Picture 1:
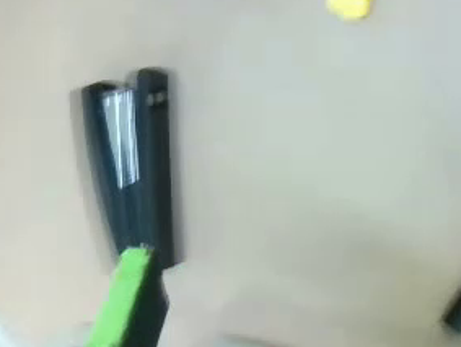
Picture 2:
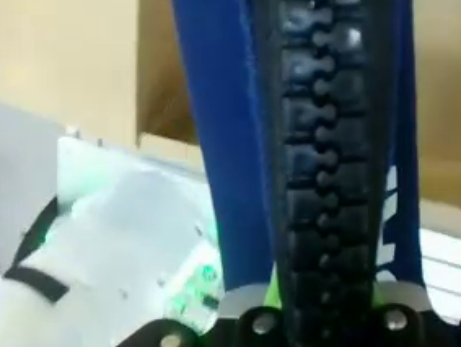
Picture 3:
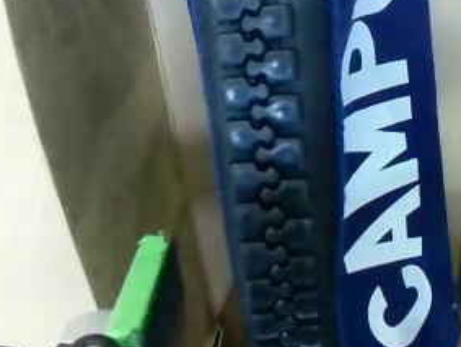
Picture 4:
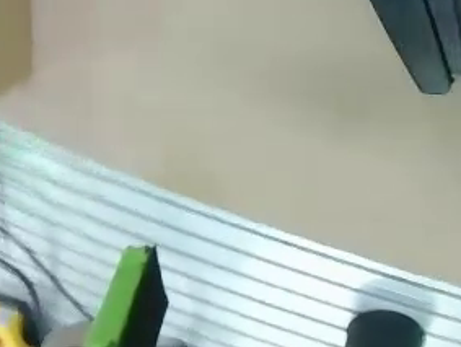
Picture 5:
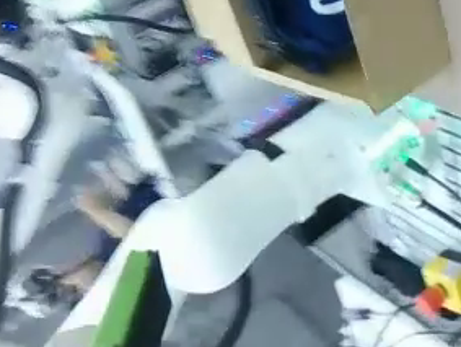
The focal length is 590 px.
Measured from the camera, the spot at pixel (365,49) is 0.391 m away.
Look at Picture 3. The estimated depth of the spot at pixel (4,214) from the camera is 0.162 m.
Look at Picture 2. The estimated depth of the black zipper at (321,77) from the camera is 0.097 m.
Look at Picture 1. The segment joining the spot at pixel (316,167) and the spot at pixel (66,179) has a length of 0.172 m.
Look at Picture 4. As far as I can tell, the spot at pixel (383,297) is 0.534 m from the camera.
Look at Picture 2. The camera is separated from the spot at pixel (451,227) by 0.264 m.
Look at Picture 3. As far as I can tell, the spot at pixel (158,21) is 0.207 m from the camera.
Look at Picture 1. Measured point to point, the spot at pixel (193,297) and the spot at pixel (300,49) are 0.164 m apart.
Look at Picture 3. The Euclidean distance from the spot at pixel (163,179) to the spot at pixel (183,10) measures 0.063 m.
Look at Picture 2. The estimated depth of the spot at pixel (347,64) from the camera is 0.095 m.
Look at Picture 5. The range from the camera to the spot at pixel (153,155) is 2.362 m.
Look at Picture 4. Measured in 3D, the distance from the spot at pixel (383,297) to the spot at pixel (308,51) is 0.329 m.
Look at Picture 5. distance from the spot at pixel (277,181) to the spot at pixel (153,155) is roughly 1.695 m
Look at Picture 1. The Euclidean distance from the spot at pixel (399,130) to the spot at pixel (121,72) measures 0.175 m.
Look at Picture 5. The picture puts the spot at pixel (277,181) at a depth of 0.709 m.
